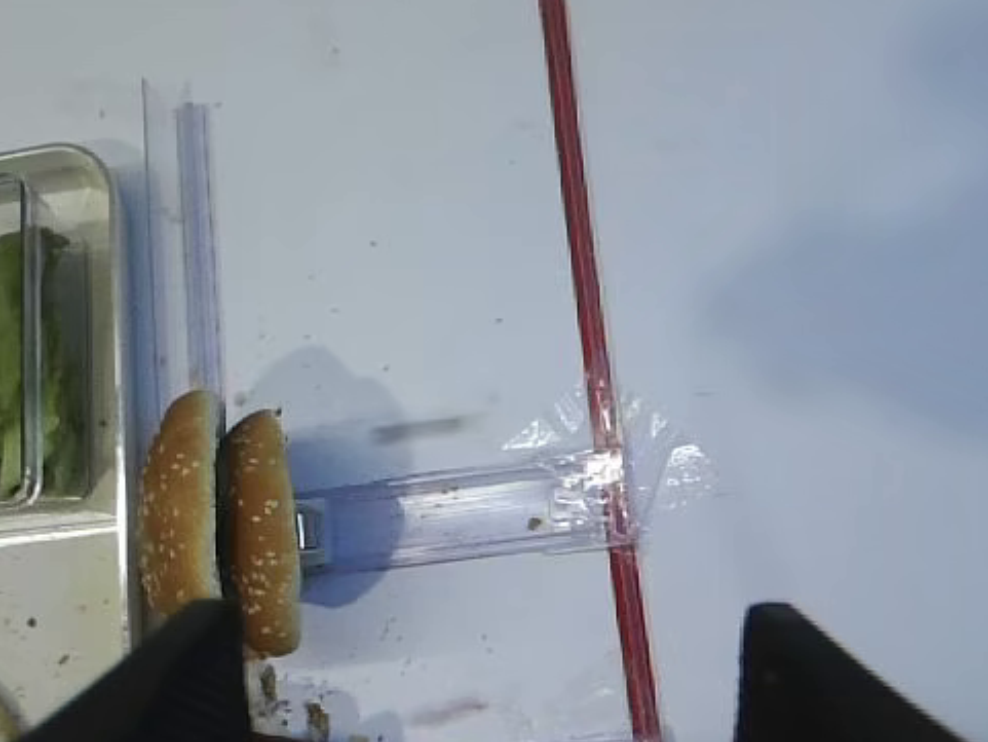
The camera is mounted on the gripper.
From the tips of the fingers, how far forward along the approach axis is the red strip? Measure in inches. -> 8.3 in
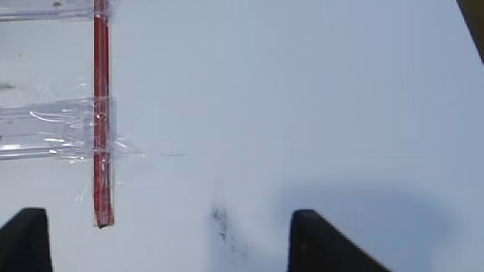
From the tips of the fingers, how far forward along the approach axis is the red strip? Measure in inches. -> 6.4 in
